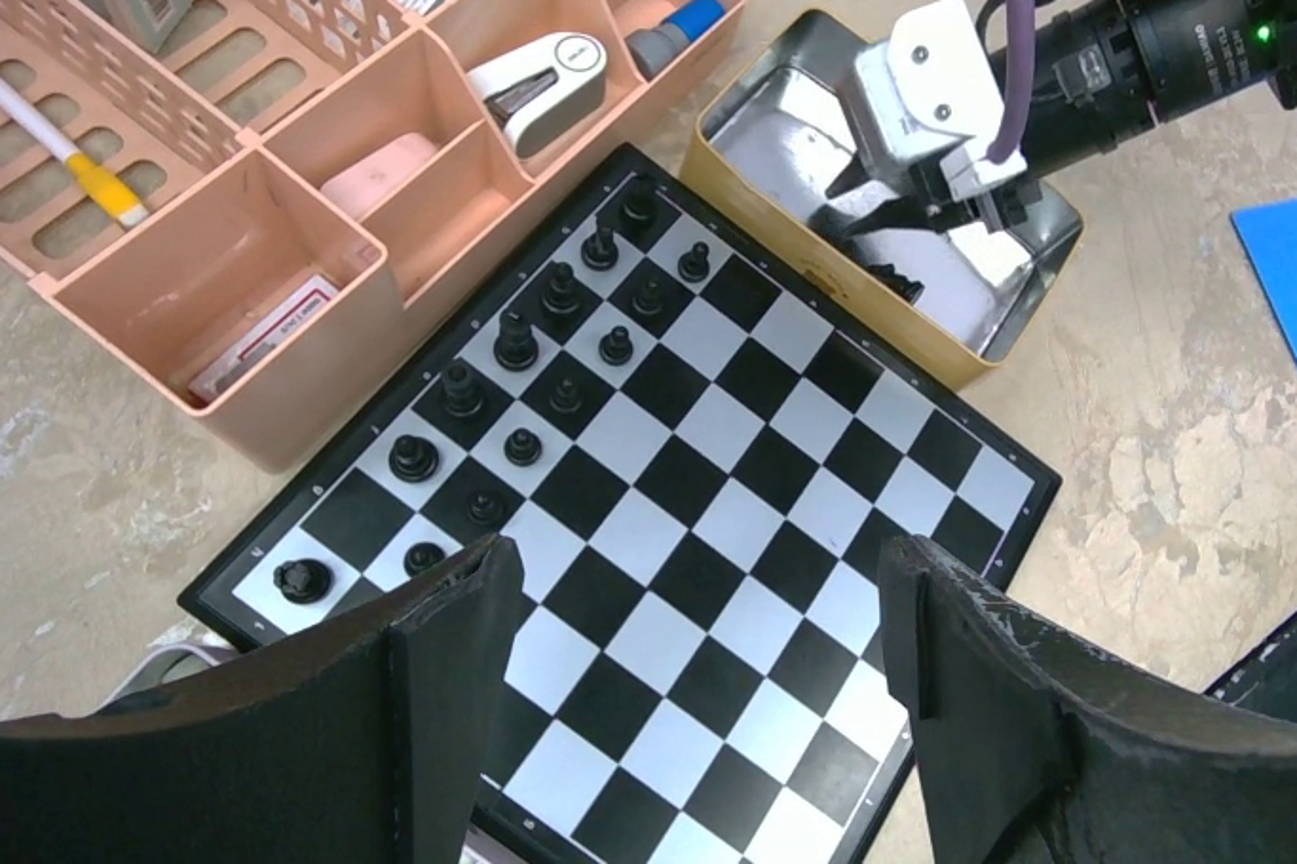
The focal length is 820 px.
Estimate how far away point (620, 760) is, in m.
0.327
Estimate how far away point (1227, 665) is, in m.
0.433
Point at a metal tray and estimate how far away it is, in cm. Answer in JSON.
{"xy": [777, 124], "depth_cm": 45.2}
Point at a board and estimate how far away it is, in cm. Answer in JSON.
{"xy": [749, 450], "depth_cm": 37.9}
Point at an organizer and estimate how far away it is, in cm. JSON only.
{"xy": [295, 75], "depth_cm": 38.9}
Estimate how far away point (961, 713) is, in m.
0.104
